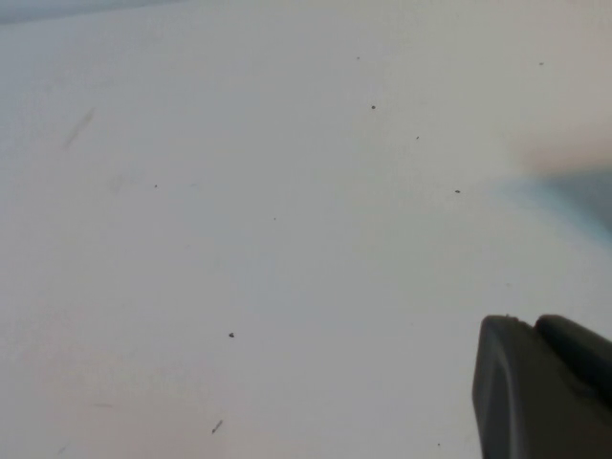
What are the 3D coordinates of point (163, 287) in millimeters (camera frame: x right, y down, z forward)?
(-80, 29, 333)

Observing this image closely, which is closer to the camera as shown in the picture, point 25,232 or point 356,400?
point 356,400

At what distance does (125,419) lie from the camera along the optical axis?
27.9 centimetres

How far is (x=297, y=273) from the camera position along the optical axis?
12.83 inches

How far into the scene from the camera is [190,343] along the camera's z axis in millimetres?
303

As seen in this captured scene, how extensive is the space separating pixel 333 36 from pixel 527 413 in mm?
475

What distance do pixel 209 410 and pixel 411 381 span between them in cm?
9.7

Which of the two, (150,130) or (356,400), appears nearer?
(356,400)

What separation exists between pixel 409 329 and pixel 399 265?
42mm

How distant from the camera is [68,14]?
0.623m

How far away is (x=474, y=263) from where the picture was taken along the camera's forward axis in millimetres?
315

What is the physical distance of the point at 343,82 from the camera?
455mm

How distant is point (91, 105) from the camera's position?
1.592 ft

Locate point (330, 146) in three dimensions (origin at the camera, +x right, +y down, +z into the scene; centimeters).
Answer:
(1.9, -6.3, 40.0)

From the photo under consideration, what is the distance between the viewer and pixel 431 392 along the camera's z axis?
0.268 meters

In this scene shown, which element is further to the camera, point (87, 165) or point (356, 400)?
point (87, 165)

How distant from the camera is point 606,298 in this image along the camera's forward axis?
0.287 metres

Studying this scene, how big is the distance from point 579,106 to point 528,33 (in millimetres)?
104

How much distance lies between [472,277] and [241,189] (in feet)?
0.524

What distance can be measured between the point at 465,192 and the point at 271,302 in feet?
0.450

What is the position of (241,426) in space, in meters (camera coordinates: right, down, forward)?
(-0.028, 0.088, 0.269)
